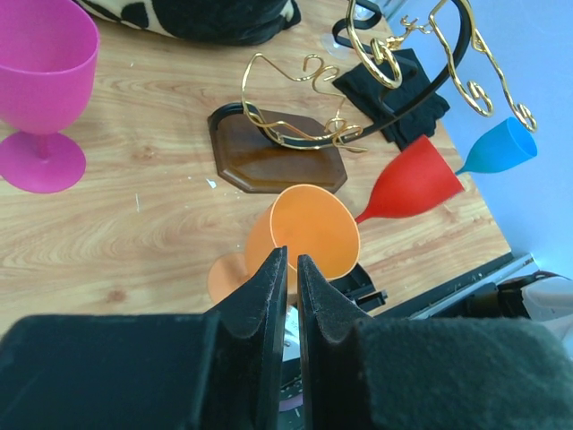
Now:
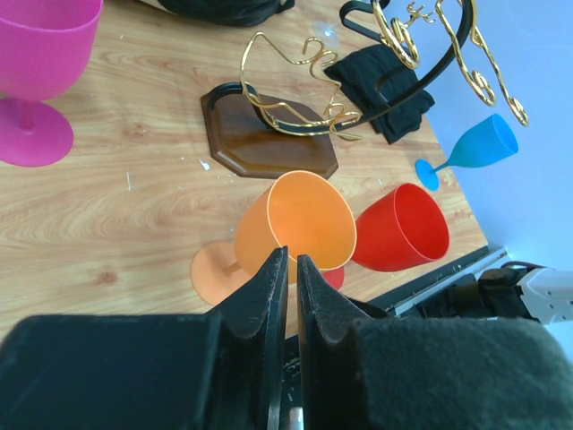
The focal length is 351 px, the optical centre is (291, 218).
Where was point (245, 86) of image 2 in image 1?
[246, 106]
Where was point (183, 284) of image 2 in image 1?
[191, 300]
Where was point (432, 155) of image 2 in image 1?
[449, 161]
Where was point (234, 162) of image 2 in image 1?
[239, 179]
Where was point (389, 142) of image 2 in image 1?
[402, 151]
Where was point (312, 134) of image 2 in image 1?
[317, 148]
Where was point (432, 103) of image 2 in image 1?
[447, 108]
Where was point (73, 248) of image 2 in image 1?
[85, 269]
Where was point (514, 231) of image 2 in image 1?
[539, 237]
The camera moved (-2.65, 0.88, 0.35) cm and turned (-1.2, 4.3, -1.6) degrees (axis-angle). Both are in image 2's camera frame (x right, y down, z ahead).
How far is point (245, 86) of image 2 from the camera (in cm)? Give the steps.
In image 1: (246, 106)
Lens distortion: small
Without the rotation = (246, 106) rotated by (1.2, -4.3, 1.6) degrees = (222, 95)
Parallax in x = 222 - 245 = -23 px
Pixels from centre = 222 - 291 = -69 px
Depth = (focal length × move right - pixels from centre × move ahead) / parallax = (351 × (-2.65) - (-69) × 0.35) / (-23) = (-930.15 - (-24.15)) / (-23) = -906 / (-23) = 39.4 cm
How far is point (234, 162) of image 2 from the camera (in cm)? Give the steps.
In image 1: (239, 179)
Lens distortion: small
Without the rotation = (239, 179) rotated by (1.2, -4.3, 1.6) degrees = (213, 169)
Parallax in x = 213 - 234 = -21 px
Pixels from centre = 213 - 291 = -78 px
Depth = (focal length × move right - pixels from centre × move ahead) / parallax = (351 × (-2.65) - (-78) × 0.35) / (-21) = (-930.15 - (-27.3)) / (-21) = -902.85 / (-21) = 43.0 cm
